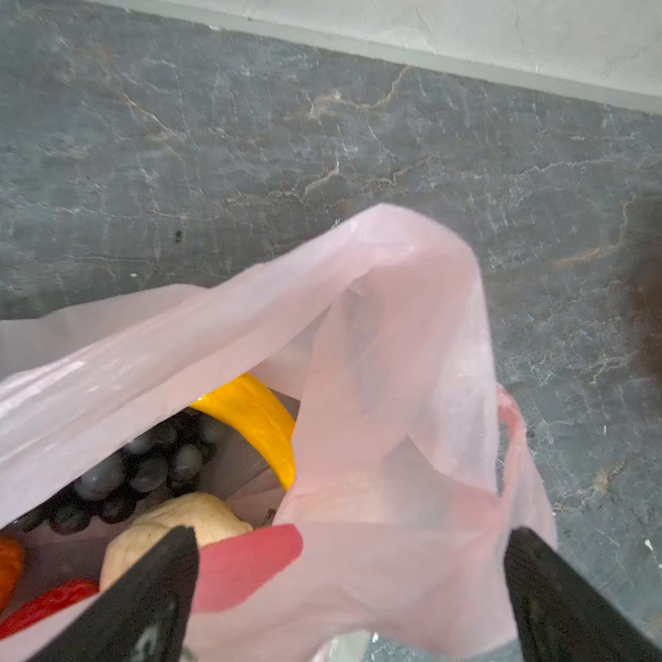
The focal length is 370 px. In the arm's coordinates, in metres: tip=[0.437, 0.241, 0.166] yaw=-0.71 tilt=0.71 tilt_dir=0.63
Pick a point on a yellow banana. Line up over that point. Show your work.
Yellow banana: at (243, 403)
Going straight down, the gripper lands at: (301, 466)
Error right in the image ≈ -0.036 m
Error up in the image ≈ 0.037 m
Image right, in the arm's axes = (cos(yaw), sin(yaw)) = (cos(-0.71), sin(-0.71)) = (0.758, -0.652)
Image up, in the arm's axes = (-sin(yaw), cos(yaw)) = (0.652, 0.758)
Move = error right × image right + error up × image up = -0.036 × (0.758, -0.652) + 0.037 × (0.652, 0.758) = (-0.003, 0.052) m
Target = tip + move = (0.437, 0.241) + (-0.003, 0.052) = (0.434, 0.293) m
Length of the move = √((-0.003)² + 0.052²) = 0.052 m
Already lined up (within 0.02 m)? 0.052 ≥ 0.02, so no
